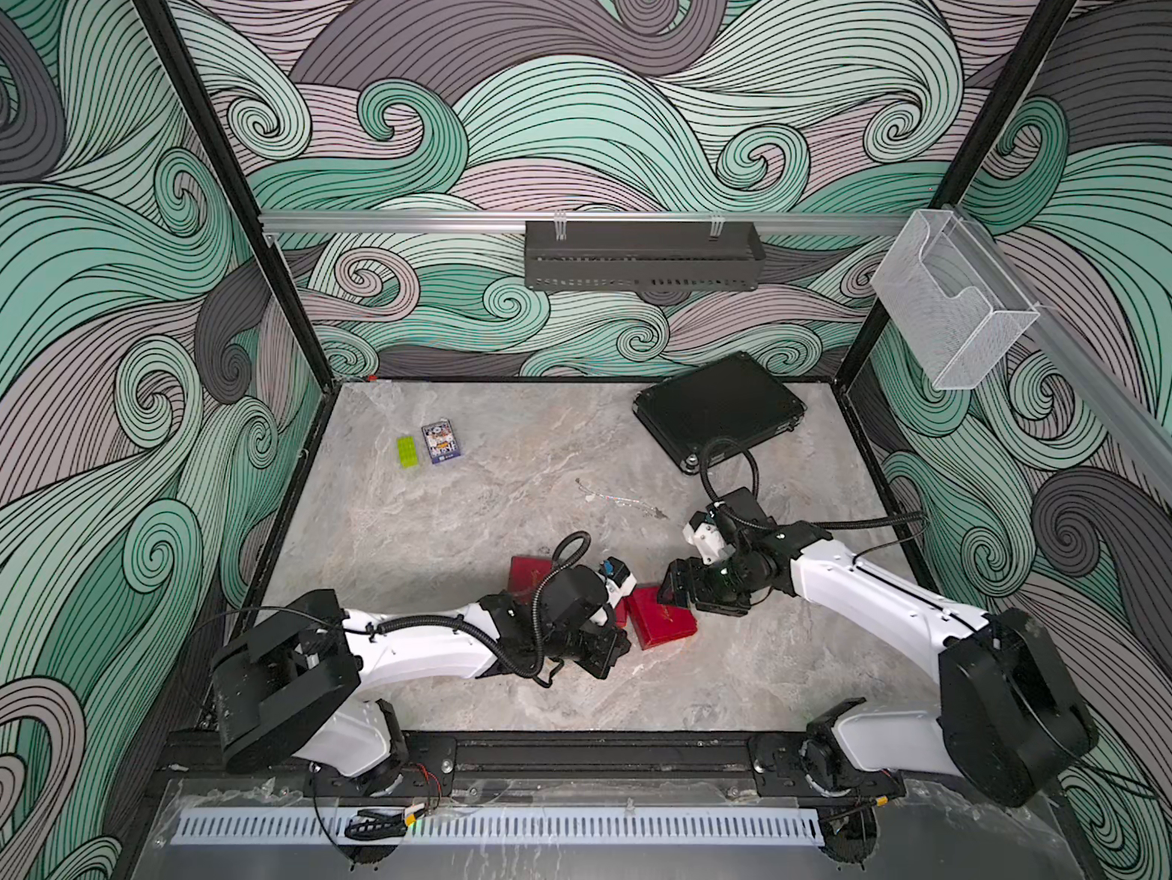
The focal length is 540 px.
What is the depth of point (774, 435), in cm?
111.8
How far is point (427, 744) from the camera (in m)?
0.760
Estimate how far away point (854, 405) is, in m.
1.256
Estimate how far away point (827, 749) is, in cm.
65.4
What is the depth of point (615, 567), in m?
0.747
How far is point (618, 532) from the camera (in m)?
0.996
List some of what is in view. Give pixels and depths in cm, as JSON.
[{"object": "black flat case", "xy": [716, 404], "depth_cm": 112.2}, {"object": "small card pack", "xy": [441, 441], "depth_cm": 110.4}, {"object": "green small block", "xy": [408, 453], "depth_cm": 108.7}, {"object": "black base rail", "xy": [767, 765], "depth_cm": 73.6}, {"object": "white slotted cable duct", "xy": [630, 826], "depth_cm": 70.9}]
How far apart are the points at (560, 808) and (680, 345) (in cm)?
88.4
